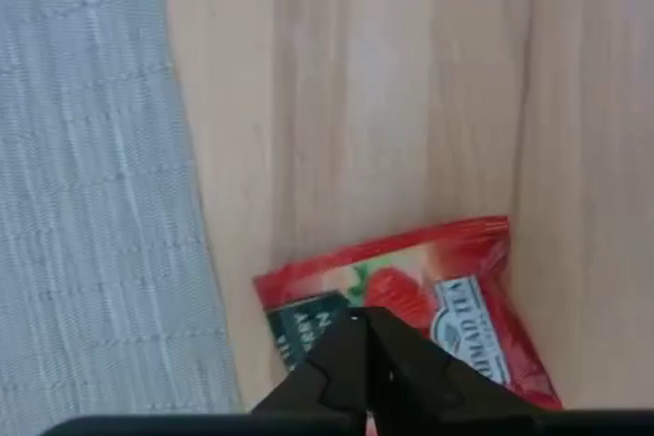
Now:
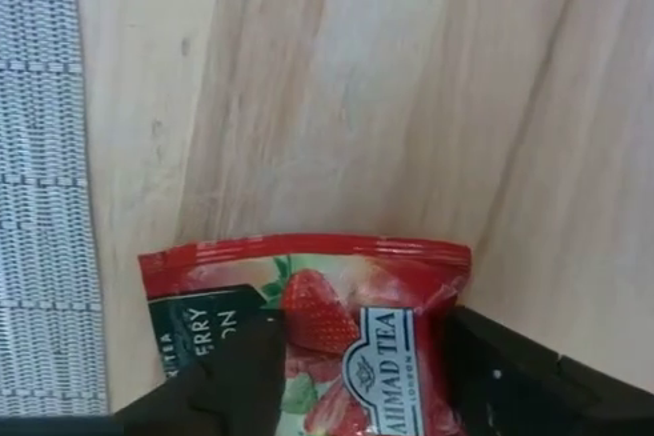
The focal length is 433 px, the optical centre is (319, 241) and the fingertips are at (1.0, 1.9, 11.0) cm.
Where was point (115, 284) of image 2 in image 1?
[235, 308]
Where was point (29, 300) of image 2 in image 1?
[177, 331]
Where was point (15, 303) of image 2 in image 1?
[168, 335]
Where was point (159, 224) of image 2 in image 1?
[260, 257]
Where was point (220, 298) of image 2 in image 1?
[316, 303]
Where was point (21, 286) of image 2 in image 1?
[171, 321]
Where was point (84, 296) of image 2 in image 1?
[214, 318]
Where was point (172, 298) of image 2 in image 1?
[281, 307]
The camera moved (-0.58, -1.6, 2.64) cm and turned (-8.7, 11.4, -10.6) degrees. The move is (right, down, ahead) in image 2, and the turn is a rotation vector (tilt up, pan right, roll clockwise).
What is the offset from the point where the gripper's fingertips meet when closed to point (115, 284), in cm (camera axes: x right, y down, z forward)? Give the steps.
Same point in image 1: (235, 308)
Lens distortion: small
Without the rotation = (235, 308) rotated by (8.7, -11.4, 10.6) degrees = (137, 218)
Disparity in y = 218 - 284 = -66 px
Pixels from centre = 218 - 241 = -23 px
Depth = (focal length · move down - pixels from centre · move ahead) / disparity = (433 · (-1.6) - (-23) · 2.64) / (-66) = (-692.8 - (-60.72)) / (-66) = -632.08 / (-66) = 9.6 cm
Right of the camera = (x - centre x) · depth / focal length = (115 - 319) · 9.6 / 433 = -4.5 cm
Down from the camera = (y - centre y) · depth / focal length = (284 - 241) · 9.6 / 433 = 1.0 cm
From the fingertips = (right, down, depth) - fingertips = (-4.5, 1.0, 9.6) - (1.0, 1.9, 11.0) = (-5.5, -0.9, -1.4) cm
Would closing now pinch that exact spot? no
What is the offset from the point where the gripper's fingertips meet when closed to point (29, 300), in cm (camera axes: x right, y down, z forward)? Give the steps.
Same point in image 1: (177, 331)
Lens distortion: small
Without the rotation = (177, 331) rotated by (8.7, -11.4, 10.6) degrees = (67, 231)
Disparity in y = 231 - 300 = -69 px
Pixels from centre = 231 - 241 = -10 px
Depth = (focal length · move down - pixels from centre · move ahead) / disparity = (433 · (-1.6) - (-10) · 2.64) / (-69) = (-692.8 - (-26.4)) / (-69) = -666.4 / (-69) = 9.7 cm
Right of the camera = (x - centre x) · depth / focal length = (29 - 319) · 9.7 / 433 = -6.5 cm
Down from the camera = (y - centre y) · depth / focal length = (300 - 241) · 9.7 / 433 = 1.3 cm
From the fingertips = (right, down, depth) - fingertips = (-6.5, 1.3, 9.7) - (1.0, 1.9, 11.0) = (-7.5, -0.6, -1.3) cm
Would closing now pinch that exact spot? no
